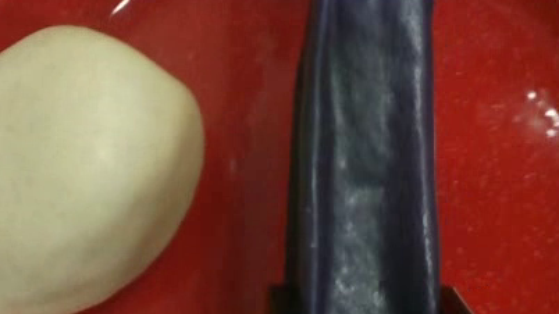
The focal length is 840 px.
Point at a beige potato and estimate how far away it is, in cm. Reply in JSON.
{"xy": [66, 156], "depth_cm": 21.8}
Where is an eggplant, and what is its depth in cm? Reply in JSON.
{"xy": [363, 246], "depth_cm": 17.3}
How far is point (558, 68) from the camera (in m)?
0.257
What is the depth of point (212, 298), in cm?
26.7
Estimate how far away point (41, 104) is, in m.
0.223
